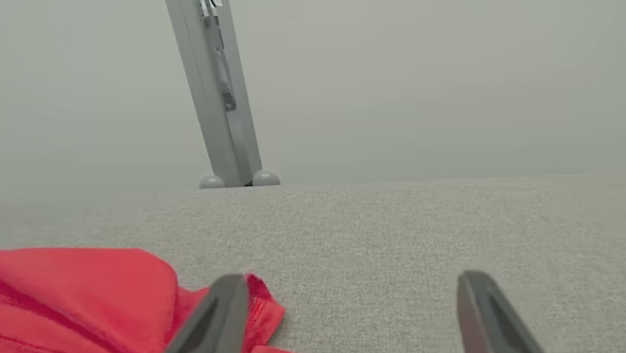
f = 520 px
Query: Depth estimate for the spot at pixel x=545, y=147, please.
Result: 27.4 in, roughly.
Query: Please estimate how far the spot at pixel x=429, y=221 lies from the spot at pixel x=207, y=333.
Result: It's about 12.1 in.
Query: what depth is the spot at pixel x=284, y=106 at
Result: About 28.8 in.
Query: How far off is the spot at pixel x=230, y=90 from whoever took this picture?
Result: About 28.9 in from the camera.
Query: Which is closer to where the photo was taken from, the spot at pixel x=429, y=221 or the spot at pixel x=154, y=13?
Result: The closer one is the spot at pixel x=429, y=221.
Query: Find the depth of the spot at pixel x=207, y=333.
Result: Roughly 3.4 in.
Query: Next, the distance between the spot at pixel x=35, y=24 and the spot at pixel x=284, y=106.
Result: That's roughly 13.0 in.
Query: depth from camera for the spot at pixel x=35, y=24
Result: 28.1 in, roughly.
